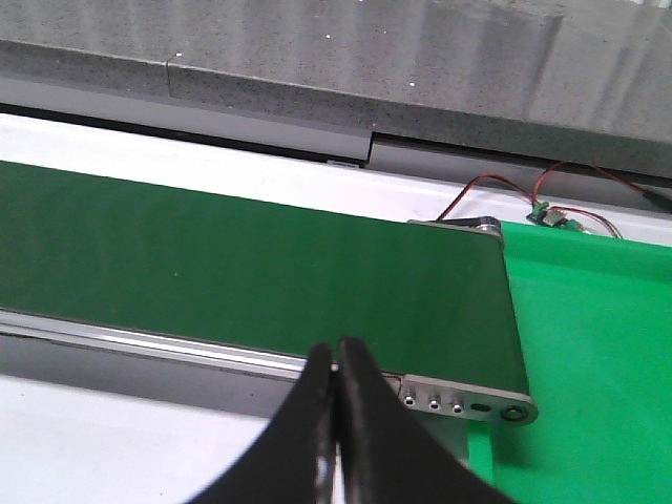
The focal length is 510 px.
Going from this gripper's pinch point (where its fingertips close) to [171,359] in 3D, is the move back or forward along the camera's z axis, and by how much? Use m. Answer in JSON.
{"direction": "forward", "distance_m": 0.197}

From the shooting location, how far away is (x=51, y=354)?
0.34m

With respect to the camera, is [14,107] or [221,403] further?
[14,107]

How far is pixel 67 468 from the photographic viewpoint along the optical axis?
1.010 feet

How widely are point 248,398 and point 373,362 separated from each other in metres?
0.26

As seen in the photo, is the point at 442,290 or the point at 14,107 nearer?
the point at 442,290

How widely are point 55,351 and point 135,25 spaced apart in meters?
0.39

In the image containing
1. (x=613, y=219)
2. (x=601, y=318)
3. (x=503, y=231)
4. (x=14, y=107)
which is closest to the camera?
(x=601, y=318)

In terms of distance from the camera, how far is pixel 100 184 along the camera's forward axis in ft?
1.33

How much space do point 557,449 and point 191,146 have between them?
446 mm

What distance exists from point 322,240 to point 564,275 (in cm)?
23.4

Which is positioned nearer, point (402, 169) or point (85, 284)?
point (85, 284)

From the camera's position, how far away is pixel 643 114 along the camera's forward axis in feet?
1.73

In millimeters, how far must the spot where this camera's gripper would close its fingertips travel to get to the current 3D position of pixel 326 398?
30

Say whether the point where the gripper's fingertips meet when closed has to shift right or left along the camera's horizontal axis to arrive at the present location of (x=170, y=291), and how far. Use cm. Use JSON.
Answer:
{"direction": "left", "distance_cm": 11.1}

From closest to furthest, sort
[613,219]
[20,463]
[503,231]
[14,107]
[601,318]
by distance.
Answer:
[20,463] → [601,318] → [503,231] → [613,219] → [14,107]

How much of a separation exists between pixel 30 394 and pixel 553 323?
38.9cm

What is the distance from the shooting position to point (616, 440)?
34.9cm

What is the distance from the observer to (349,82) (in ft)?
1.70

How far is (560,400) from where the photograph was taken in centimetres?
37.0

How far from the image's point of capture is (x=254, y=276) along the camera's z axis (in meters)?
0.35

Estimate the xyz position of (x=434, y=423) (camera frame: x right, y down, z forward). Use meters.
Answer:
(0.062, 0.119, 0.338)

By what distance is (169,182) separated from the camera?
20.64 inches

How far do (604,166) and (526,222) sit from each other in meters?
0.09

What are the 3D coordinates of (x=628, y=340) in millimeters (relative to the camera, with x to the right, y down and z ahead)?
(230, 79, 414)

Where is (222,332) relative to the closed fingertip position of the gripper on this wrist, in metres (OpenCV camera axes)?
(-0.073, 0.024, 0.199)

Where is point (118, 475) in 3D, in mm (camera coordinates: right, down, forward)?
(-132, 139, 309)
